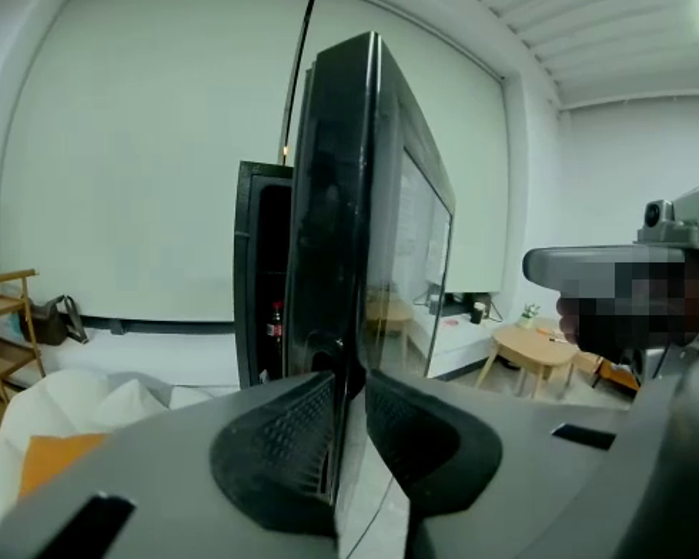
quick q: point 471,243 farther from cam than point 147,271? Answer yes or no.
yes
For the fridge door at 340,216 and point 508,117, which is farther from the camera?
point 508,117
So is point 204,248 further from the camera than 4.9 ft, would you say? Answer yes or no.
no
